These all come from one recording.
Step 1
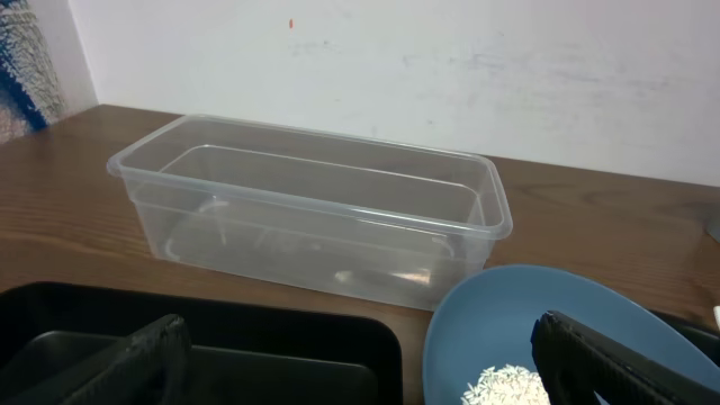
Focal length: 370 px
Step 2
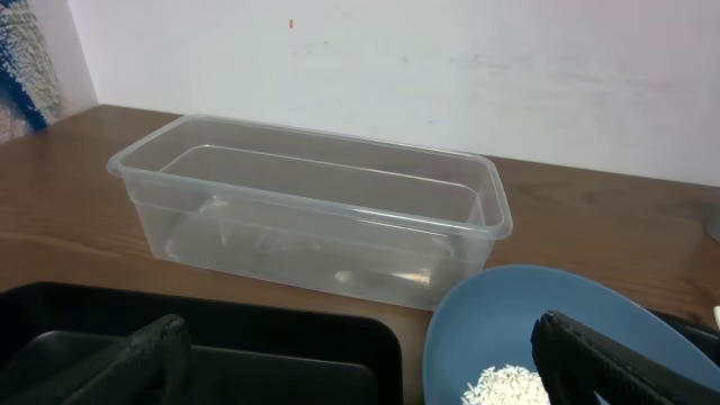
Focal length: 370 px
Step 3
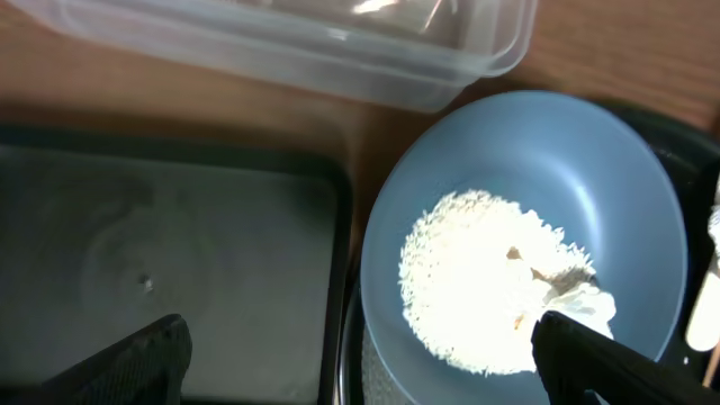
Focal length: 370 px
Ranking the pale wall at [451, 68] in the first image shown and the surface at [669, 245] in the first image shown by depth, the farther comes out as the pale wall at [451, 68] in the first image shown.
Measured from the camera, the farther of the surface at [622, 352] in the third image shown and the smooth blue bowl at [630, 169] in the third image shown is the smooth blue bowl at [630, 169] in the third image shown.
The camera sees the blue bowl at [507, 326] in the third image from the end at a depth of 26.9 cm.
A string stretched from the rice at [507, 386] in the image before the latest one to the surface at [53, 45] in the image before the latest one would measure 76.4 cm.
